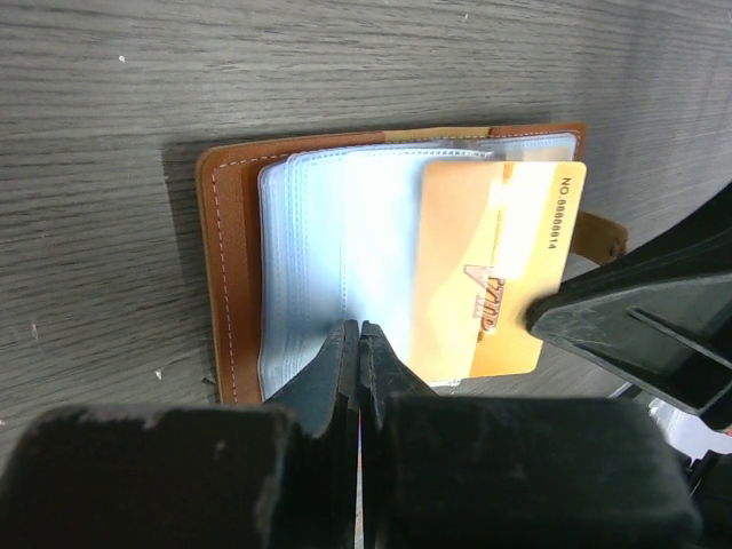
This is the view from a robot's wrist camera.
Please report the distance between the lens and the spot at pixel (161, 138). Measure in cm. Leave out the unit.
10.2
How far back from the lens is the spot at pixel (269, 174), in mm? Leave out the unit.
112
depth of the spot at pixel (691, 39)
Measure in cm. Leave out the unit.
25.3
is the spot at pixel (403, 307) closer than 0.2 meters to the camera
yes
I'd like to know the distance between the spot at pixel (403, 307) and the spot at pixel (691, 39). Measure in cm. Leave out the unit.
24.6
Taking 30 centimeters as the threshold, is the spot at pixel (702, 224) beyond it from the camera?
no
